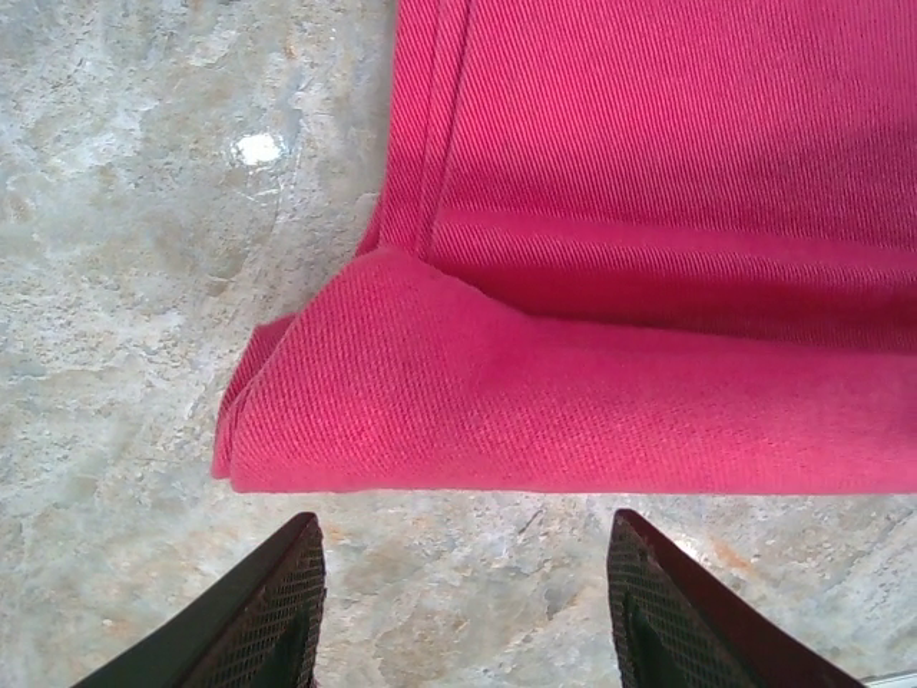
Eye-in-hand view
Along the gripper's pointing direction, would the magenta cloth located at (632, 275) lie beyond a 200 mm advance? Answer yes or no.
no

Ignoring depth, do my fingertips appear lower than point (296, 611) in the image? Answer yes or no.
no

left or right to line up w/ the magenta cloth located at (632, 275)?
right

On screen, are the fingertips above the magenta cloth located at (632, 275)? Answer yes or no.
no

